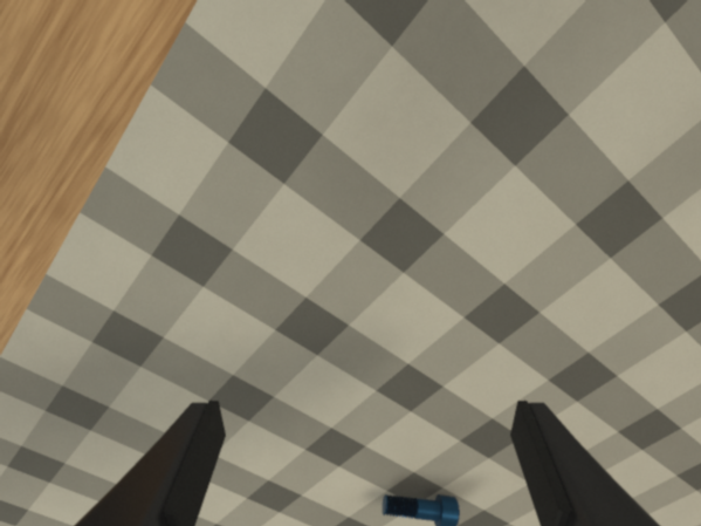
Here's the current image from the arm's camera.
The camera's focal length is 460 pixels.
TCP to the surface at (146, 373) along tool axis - 42 millimetres
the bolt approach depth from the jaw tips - 37 millimetres
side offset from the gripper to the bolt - Right: 22 millimetres
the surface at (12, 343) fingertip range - 121 millimetres
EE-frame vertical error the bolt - Down: 90 millimetres
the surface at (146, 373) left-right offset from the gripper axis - Left: 74 millimetres
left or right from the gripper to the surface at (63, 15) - Left
